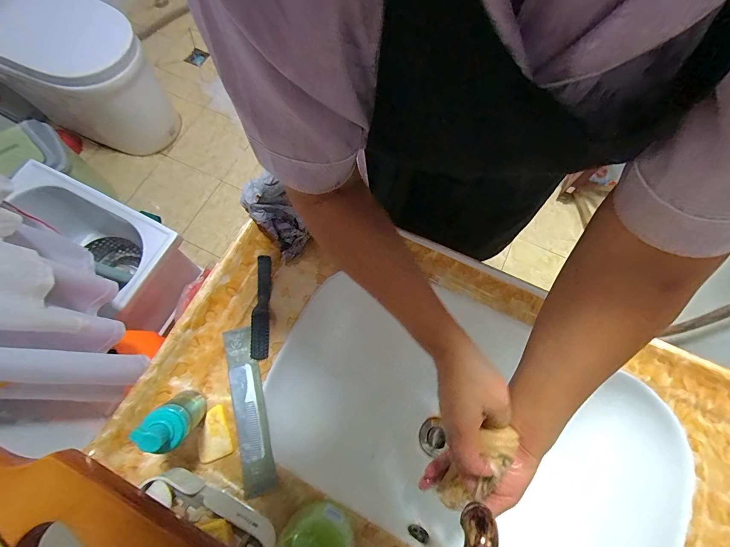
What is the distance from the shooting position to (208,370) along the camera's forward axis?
470 mm

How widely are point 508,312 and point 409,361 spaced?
20.1 centimetres

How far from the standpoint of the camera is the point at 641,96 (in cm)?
19.7

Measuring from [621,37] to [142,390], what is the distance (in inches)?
21.78

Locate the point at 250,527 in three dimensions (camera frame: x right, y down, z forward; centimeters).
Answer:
(-10.6, 23.4, 30.5)

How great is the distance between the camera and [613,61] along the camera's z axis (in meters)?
0.166

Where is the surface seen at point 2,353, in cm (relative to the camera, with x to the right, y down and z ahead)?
(-42.7, 9.5, 38.9)

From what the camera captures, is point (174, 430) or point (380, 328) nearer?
point (174, 430)

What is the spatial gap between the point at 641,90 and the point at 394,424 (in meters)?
0.536

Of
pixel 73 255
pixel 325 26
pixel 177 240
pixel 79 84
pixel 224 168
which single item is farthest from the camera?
pixel 224 168

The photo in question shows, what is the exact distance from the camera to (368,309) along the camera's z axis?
573 millimetres

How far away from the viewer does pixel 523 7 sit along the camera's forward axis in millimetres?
174

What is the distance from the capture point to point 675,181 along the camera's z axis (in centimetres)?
20.9

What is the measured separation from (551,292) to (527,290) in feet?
0.468

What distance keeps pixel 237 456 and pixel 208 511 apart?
0.135 m

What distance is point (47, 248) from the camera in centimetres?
60.2

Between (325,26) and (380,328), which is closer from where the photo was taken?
(325,26)

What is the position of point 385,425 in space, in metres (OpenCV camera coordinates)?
(0.035, 0.259, 0.563)

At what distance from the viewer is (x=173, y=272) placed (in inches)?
39.77

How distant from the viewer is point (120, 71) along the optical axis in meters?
1.194

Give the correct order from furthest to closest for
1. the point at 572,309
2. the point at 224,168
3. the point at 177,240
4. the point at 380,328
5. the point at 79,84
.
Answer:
the point at 224,168
the point at 79,84
the point at 177,240
the point at 380,328
the point at 572,309

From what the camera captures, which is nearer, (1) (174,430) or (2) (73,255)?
(1) (174,430)

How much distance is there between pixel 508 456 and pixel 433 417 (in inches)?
10.52
